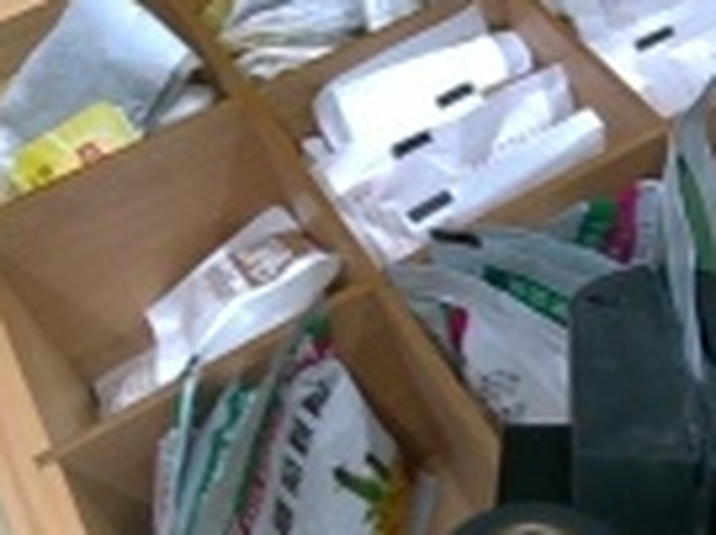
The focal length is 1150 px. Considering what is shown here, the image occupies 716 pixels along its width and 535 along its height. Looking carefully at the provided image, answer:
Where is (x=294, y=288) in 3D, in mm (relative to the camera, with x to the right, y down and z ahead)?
(-12, 5, 252)

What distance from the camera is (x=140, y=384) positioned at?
0.289 meters

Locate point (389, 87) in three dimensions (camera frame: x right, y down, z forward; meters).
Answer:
(0.009, -0.044, 0.283)

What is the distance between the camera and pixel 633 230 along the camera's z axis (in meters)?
0.236

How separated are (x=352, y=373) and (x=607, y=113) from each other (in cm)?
8.2

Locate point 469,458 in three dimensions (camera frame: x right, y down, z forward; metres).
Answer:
(0.022, 0.037, 0.220)

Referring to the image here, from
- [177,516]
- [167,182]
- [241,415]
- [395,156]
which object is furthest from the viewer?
[167,182]

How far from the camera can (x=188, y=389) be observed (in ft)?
0.722

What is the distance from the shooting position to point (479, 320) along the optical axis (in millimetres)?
228

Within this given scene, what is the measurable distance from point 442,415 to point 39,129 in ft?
0.460

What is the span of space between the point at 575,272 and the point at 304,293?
0.063 metres

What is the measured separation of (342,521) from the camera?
0.230m

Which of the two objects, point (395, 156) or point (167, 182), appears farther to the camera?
point (167, 182)

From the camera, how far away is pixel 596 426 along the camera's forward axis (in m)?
0.082

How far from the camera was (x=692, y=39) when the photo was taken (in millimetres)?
274

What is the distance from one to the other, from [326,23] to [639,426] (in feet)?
0.805

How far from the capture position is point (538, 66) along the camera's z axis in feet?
0.934

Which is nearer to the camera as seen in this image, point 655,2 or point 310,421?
point 310,421

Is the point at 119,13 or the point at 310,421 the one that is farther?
the point at 119,13

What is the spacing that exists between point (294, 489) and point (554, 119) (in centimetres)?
11.0

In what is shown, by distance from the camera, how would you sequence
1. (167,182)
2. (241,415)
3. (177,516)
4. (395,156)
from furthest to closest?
(167,182) → (395,156) → (241,415) → (177,516)

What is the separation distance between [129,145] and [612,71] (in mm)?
110

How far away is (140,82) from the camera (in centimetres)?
29.8
